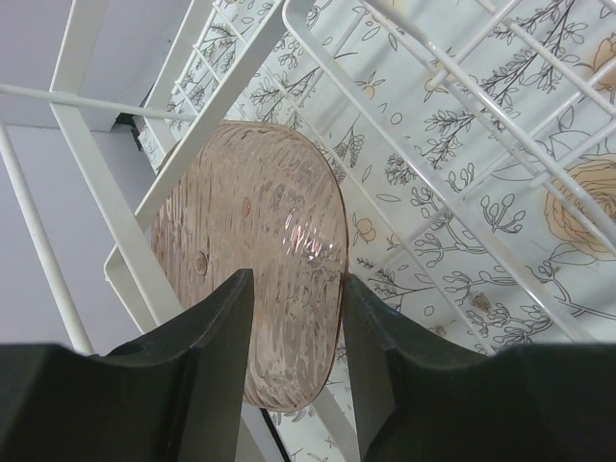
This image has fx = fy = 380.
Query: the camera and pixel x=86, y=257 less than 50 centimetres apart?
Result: yes
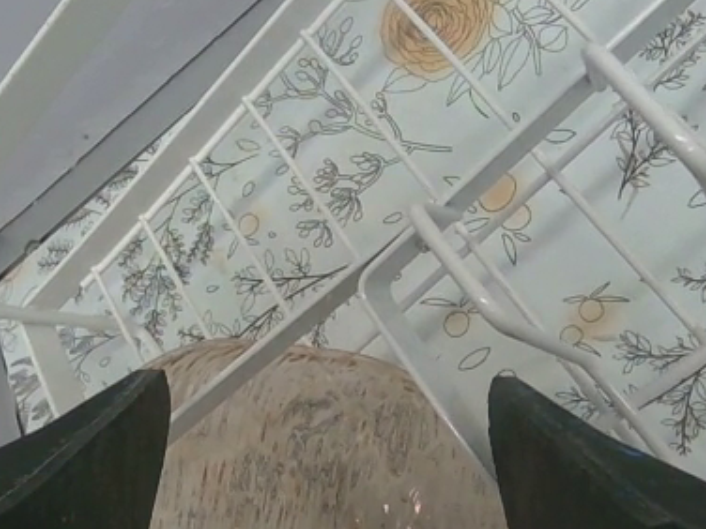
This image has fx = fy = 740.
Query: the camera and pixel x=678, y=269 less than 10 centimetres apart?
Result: no
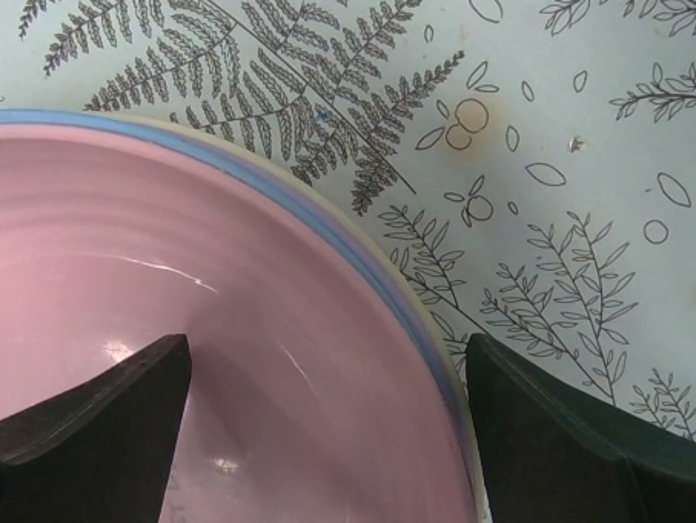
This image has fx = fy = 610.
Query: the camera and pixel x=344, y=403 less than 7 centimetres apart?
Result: no
